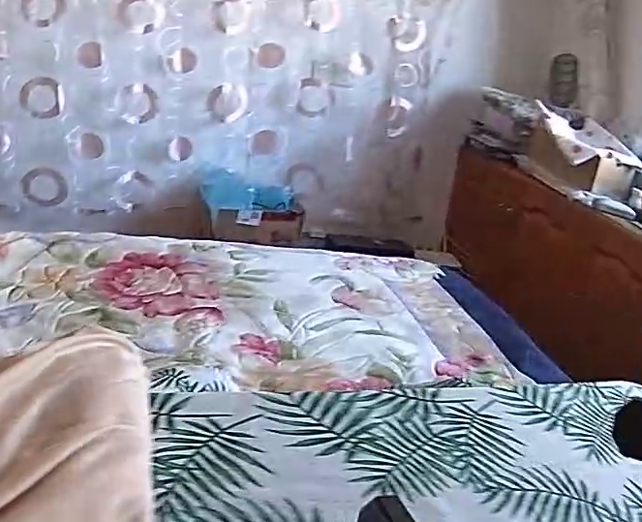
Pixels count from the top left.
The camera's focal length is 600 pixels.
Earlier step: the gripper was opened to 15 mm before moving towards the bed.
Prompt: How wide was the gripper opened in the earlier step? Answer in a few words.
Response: 15 mm

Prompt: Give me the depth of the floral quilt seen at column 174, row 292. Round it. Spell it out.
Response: One hundred thirteen centimetres

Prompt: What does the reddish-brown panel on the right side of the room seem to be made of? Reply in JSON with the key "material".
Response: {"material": "wood"}

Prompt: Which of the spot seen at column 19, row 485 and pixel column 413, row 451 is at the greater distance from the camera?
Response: Pixel column 413, row 451

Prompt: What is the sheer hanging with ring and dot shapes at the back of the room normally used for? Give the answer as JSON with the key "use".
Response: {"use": "covering a window"}

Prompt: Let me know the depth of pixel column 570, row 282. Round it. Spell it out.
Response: One hundred seventy centimetres

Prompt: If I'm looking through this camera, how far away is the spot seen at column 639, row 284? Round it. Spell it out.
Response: One hundred forty-five centimetres

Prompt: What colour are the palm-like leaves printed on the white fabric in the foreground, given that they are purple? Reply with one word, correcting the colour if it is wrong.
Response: Green

